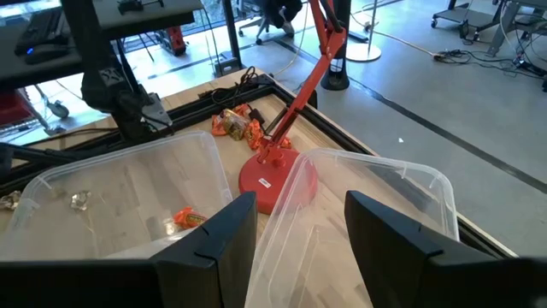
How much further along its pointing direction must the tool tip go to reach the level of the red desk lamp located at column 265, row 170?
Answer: around 38.6cm
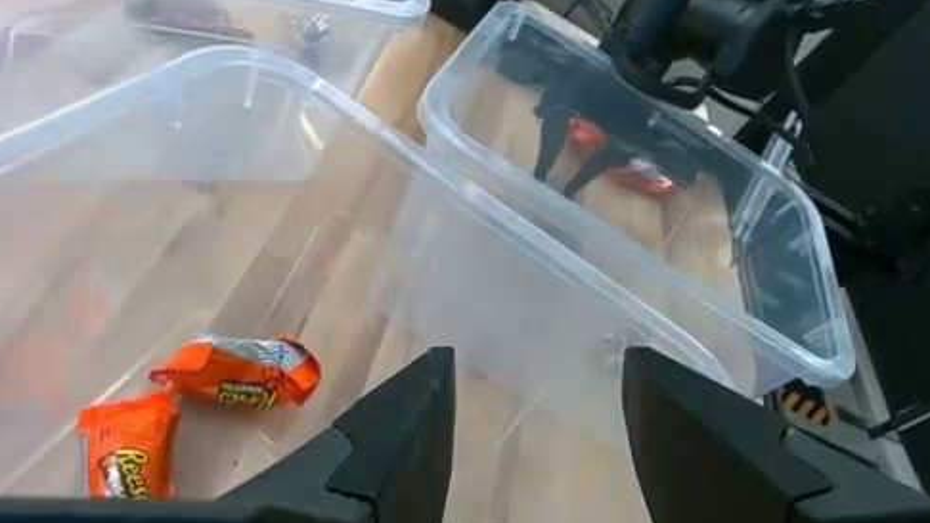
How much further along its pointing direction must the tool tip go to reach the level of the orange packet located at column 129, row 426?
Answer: around 12.5cm
